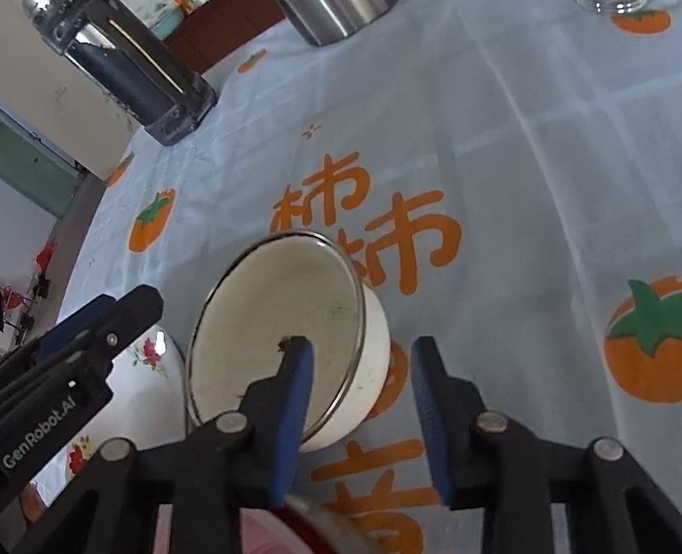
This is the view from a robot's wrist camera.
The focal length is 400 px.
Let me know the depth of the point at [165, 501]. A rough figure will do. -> around 7 cm
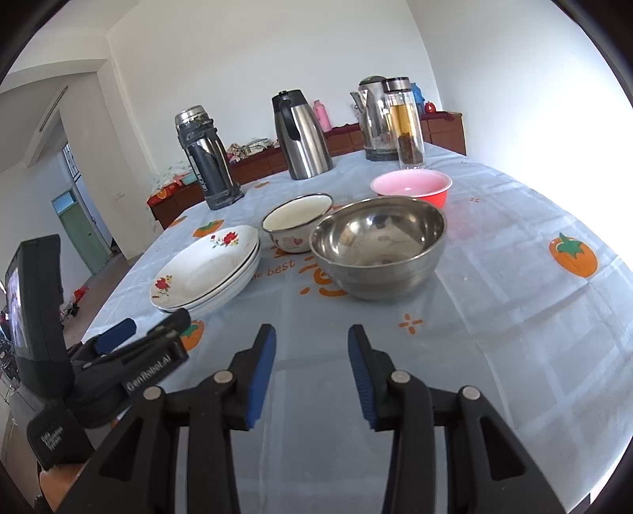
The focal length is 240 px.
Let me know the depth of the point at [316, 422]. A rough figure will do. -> around 14 cm
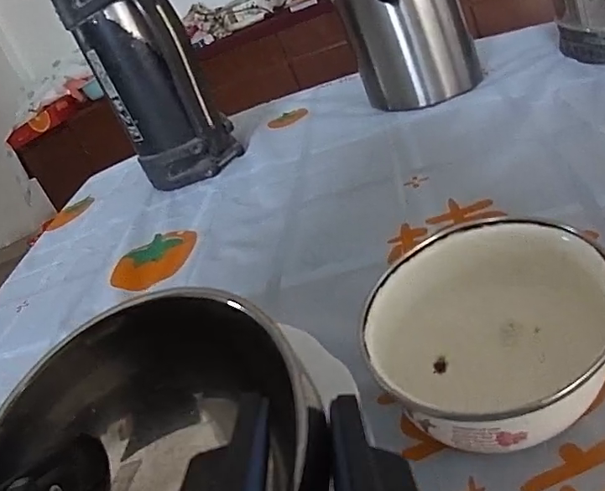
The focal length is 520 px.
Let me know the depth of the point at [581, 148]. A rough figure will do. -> around 33 cm
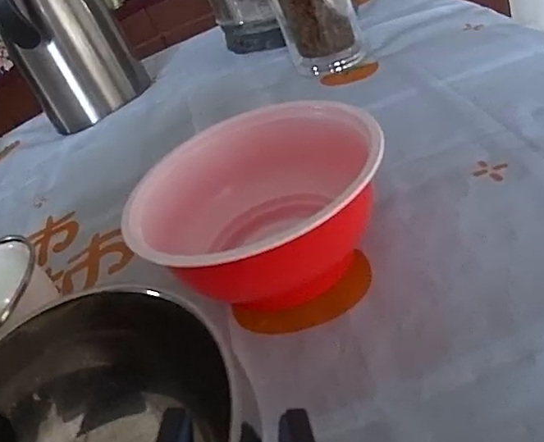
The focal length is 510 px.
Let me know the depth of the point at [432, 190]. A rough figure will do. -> around 24 cm
